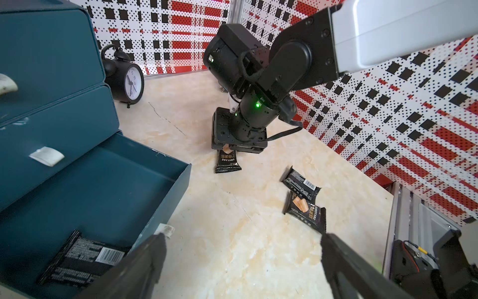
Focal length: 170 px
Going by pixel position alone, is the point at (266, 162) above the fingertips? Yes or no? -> Yes.
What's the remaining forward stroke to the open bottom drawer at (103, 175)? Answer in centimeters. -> The open bottom drawer at (103, 175) is 17.0 cm ahead.
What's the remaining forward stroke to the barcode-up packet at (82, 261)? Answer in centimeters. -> The barcode-up packet at (82, 261) is 5.8 cm ahead.
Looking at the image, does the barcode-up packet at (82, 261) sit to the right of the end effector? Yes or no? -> No.
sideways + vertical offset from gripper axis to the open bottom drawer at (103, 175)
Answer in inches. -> The in-plane displacement from the gripper axis to the open bottom drawer at (103, 175) amounts to 9.1 in to the left and 3.1 in down.
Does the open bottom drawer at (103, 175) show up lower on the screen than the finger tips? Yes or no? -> No.
